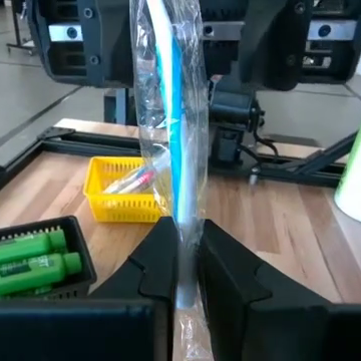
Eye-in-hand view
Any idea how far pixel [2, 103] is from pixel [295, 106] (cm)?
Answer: Roughly 330.7 centimetres in a straight line.
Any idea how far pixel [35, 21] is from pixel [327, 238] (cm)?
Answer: Roughly 45.7 centimetres in a straight line.
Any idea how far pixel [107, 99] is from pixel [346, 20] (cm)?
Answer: Roughly 212.5 centimetres in a straight line.
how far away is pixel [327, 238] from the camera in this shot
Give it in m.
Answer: Roughly 0.484 metres.
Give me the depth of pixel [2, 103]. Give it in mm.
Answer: Roughly 3350 millimetres from the viewpoint.
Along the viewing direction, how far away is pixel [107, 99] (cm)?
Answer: About 216.7 centimetres.
